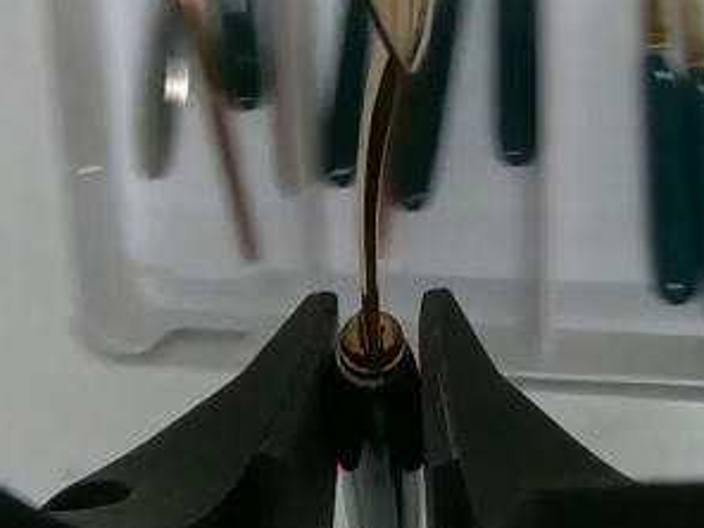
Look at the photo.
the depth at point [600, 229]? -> 30.8 cm
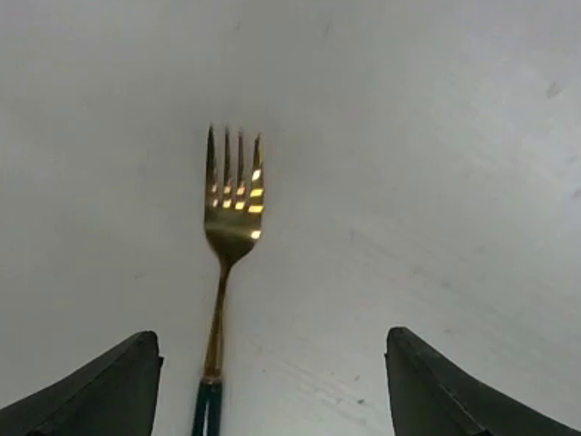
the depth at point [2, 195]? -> 25.1 cm
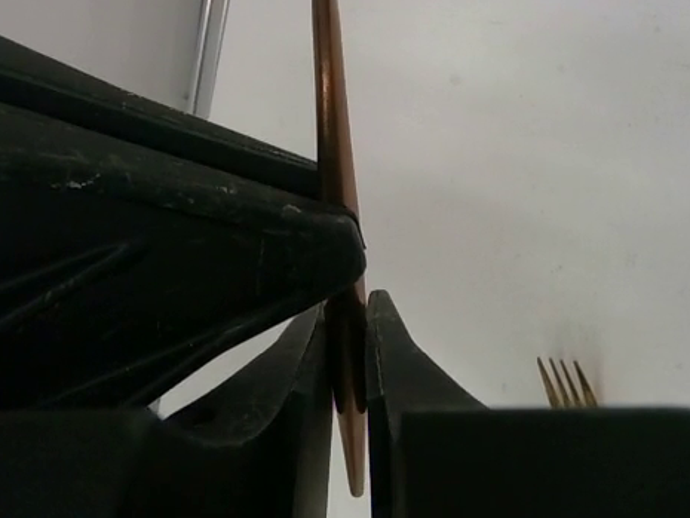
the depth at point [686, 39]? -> 22.5 cm
